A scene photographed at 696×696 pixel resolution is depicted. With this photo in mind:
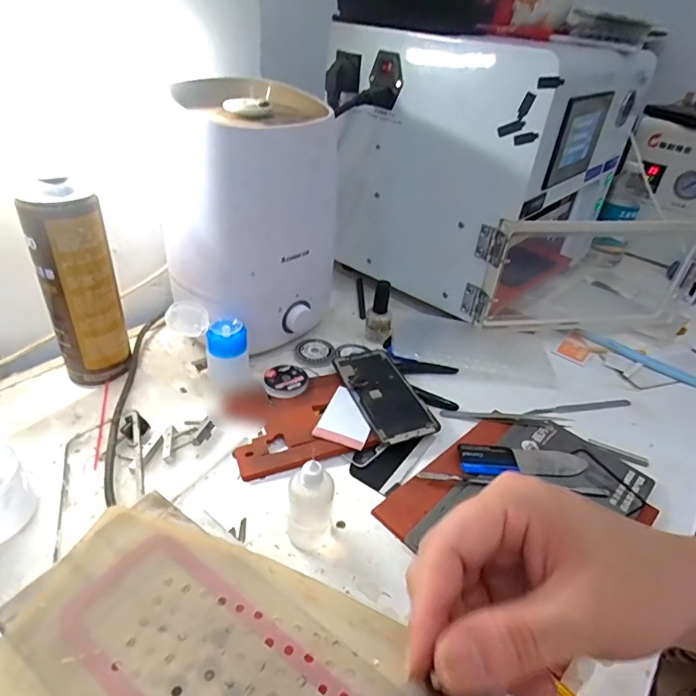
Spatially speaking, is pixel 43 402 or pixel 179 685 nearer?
pixel 179 685

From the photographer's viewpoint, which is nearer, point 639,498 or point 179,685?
point 179,685

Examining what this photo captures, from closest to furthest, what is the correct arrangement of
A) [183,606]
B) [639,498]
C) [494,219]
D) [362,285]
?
[183,606] < [639,498] < [494,219] < [362,285]

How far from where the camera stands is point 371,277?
0.710 m

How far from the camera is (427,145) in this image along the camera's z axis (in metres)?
0.567

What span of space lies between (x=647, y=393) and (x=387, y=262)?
0.357 m

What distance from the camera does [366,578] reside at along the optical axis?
36.5cm

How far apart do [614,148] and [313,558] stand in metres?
0.817

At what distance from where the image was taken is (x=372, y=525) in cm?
40.1

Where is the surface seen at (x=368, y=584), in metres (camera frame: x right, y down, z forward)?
(0.015, 0.176, 0.362)

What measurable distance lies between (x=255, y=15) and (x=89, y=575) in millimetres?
590

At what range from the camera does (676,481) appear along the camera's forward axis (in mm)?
460

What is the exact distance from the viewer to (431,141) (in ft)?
1.842

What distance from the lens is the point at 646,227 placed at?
0.562 metres

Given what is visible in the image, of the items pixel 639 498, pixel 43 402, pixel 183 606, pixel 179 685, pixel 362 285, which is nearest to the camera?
pixel 179 685

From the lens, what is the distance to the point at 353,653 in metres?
0.185

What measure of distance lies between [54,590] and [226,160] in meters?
0.352

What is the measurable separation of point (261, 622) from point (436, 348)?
0.408m

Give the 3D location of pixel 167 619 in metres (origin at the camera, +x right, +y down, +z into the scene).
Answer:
(-0.069, 0.105, 0.187)

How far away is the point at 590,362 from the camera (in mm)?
610

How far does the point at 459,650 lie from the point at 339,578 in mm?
222

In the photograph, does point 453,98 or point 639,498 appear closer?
point 639,498

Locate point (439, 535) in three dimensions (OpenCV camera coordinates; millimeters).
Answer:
(35, 73, 188)
